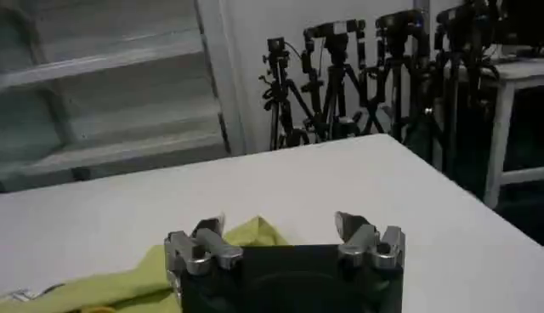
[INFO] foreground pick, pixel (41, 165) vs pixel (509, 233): pixel (509, 233)
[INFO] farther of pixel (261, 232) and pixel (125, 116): pixel (125, 116)
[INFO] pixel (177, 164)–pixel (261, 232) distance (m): 1.29
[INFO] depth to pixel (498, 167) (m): 1.26
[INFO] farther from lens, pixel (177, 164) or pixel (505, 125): pixel (177, 164)
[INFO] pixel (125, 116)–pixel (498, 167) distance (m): 1.85
